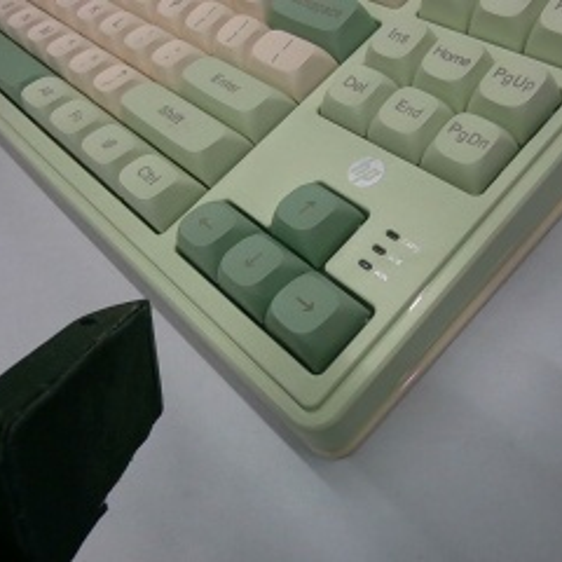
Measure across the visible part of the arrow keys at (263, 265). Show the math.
Actual size ≈ 1.6 cm
Opposite edges: (234, 296), (281, 247)
Size in the image = sqrt((281 - 234)^2 + (296 - 247)^2) = 68 px
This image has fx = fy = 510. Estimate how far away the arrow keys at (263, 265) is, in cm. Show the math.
Depth = focal length * actual size / size in the image = 510 * 1.6 / 68 = 12.0 cm
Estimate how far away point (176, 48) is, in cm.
17.1
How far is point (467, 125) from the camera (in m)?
0.13
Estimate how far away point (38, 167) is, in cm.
16.7
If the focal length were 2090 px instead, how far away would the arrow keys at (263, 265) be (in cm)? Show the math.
Depth = focal length * actual size / size in the image = 2090 * 1.6 / 68 = 49.2 cm
